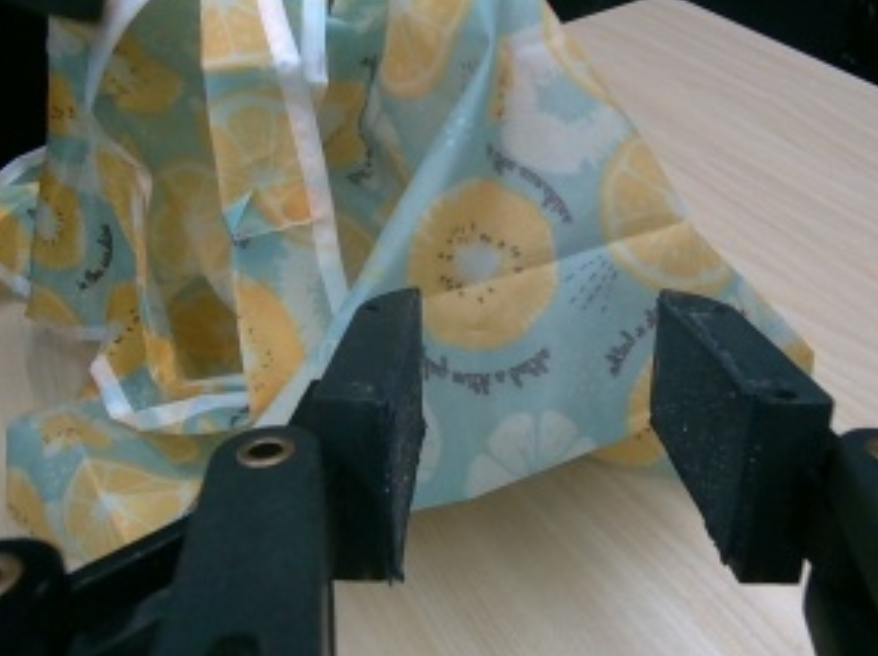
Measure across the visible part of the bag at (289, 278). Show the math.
Real size: about 22.8 cm
Edges: (11, 488), (581, 59)
Apparent size = sqrt((581 - 11)^2 + (488 - 59)^2) = 713 px
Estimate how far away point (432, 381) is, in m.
0.170
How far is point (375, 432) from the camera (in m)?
0.072
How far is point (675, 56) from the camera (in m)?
0.501
